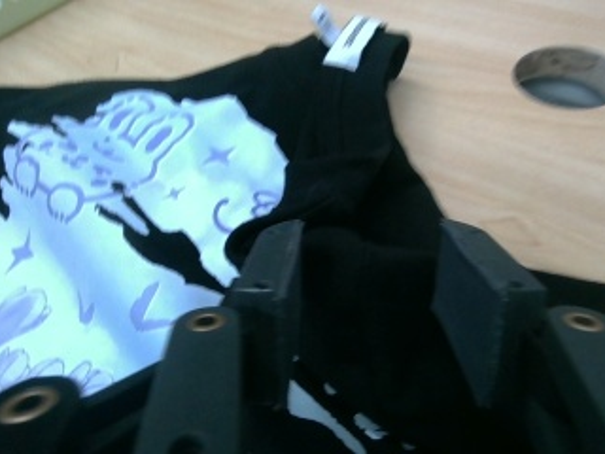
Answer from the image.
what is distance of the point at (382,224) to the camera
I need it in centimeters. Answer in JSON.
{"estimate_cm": 14.5}

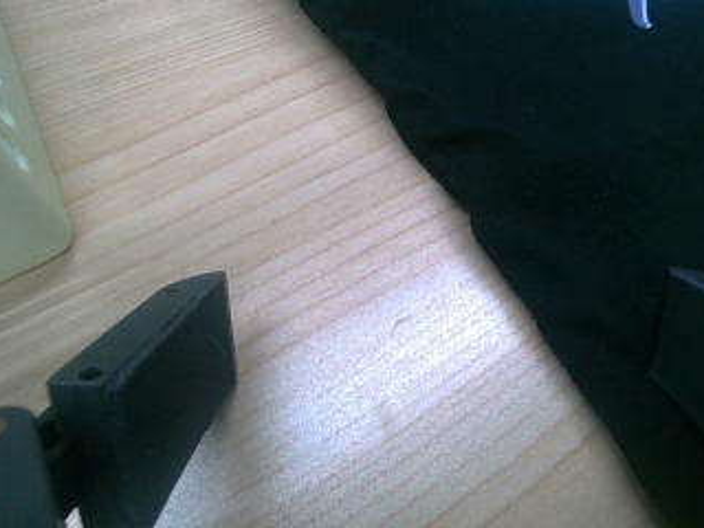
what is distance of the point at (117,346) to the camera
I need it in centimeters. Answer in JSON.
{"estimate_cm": 6.6}

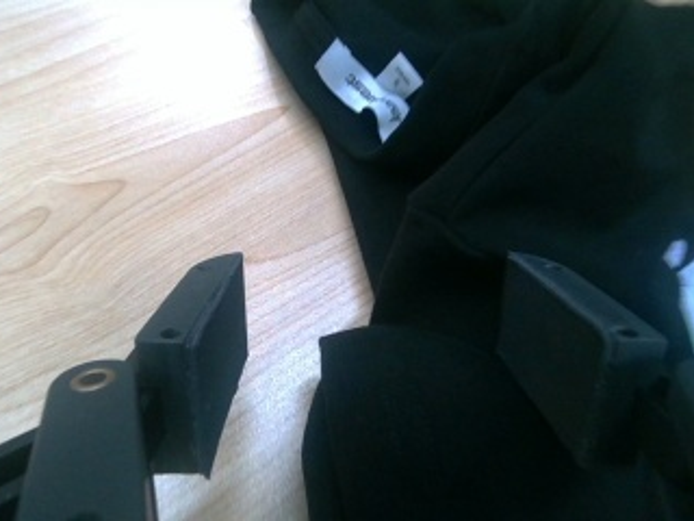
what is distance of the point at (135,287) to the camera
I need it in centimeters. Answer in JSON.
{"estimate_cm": 14.2}

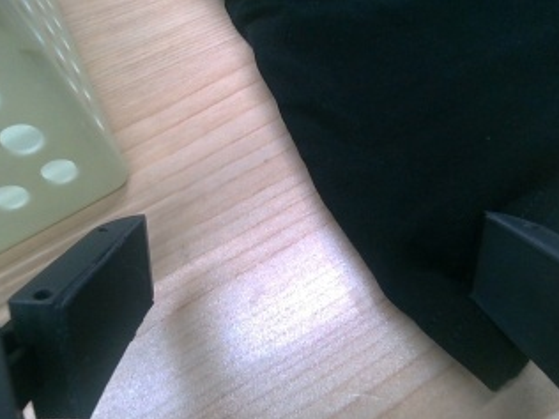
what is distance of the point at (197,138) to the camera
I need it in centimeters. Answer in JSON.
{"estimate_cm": 13.9}

